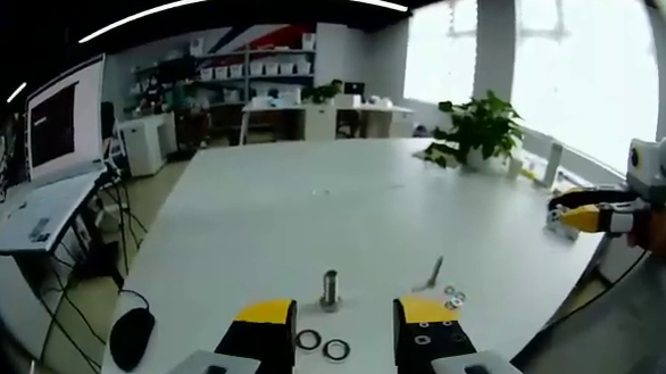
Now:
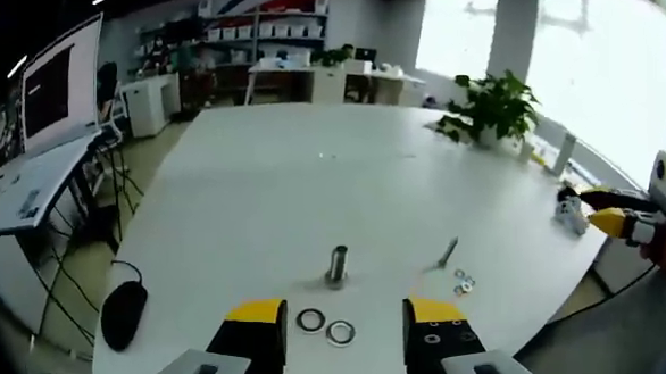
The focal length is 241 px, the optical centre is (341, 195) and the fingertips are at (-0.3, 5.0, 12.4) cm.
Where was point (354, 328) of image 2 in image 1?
[348, 345]
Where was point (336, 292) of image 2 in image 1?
[331, 314]
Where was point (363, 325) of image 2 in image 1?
[357, 343]
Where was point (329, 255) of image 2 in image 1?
[321, 280]
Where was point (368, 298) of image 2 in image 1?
[361, 319]
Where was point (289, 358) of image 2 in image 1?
[297, 361]
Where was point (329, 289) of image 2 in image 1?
[324, 311]
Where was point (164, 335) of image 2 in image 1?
[172, 357]
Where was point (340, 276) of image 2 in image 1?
[333, 299]
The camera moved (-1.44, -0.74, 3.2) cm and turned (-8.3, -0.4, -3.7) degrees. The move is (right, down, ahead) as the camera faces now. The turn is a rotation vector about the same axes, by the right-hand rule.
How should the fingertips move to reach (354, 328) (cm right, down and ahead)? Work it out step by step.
Match in image 1: (348, 345)
Lens distortion: too large to triangulate
Estimated depth ≈ 25.8 cm
Right of the camera ≈ 1.5 cm
Down from the camera ≈ 16.0 cm
From the fingertips = (right, down, depth) − fingertips = (1.5, 16.0, 25.8) − (-0.3, 5.0, 12.4) = (1.8, 11.0, 13.4) cm
Is that point where the fingertips would close? no
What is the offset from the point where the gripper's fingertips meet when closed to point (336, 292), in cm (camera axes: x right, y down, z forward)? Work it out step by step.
Match in image 1: (331, 314)
Lens distortion: too large to triangulate
Estimated depth ≈ 29.9 cm
Right of the camera ≈ -0.6 cm
Down from the camera ≈ 12.8 cm
From the fingertips = (right, down, depth) − fingertips = (-0.6, 12.8, 29.9) − (-0.3, 5.0, 12.4) = (-0.3, 7.8, 17.5) cm
Is that point where the fingertips would close? no
